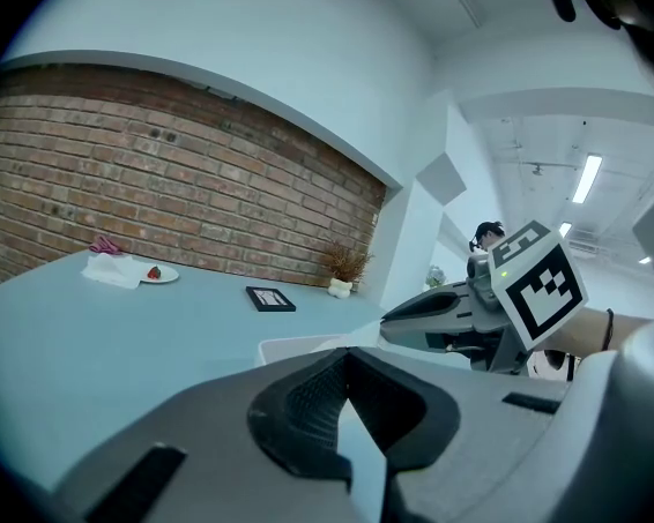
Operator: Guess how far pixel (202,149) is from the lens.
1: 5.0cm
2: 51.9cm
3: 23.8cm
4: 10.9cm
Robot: 2: 51.9cm
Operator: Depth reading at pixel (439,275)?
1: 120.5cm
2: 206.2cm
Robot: 1: 120.5cm
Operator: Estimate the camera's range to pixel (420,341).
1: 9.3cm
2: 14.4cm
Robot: 2: 14.4cm
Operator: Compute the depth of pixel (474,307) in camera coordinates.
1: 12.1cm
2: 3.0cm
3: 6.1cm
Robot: 1: 12.1cm
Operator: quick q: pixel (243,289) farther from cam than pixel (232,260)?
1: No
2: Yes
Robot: 1: No
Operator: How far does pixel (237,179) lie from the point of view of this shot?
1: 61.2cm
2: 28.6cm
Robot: 1: 61.2cm
